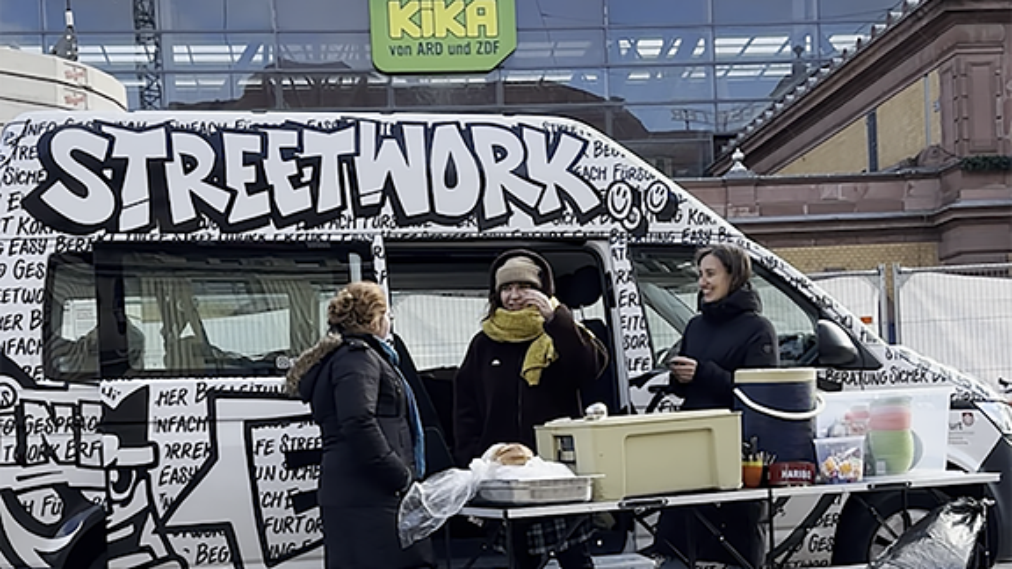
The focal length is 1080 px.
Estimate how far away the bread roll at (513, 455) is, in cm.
427.0
